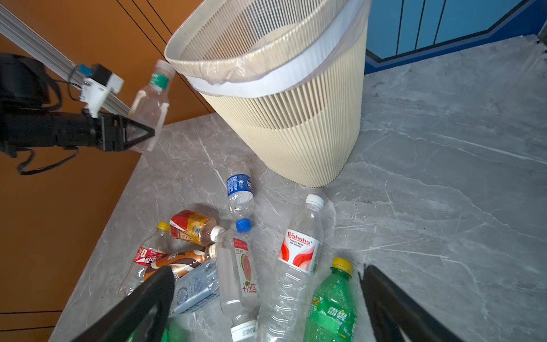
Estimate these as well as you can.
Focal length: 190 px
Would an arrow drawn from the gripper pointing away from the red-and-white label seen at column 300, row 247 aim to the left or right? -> left
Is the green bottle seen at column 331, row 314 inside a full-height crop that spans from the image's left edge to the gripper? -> no
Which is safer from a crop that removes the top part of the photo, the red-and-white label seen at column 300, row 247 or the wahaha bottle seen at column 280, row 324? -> the wahaha bottle
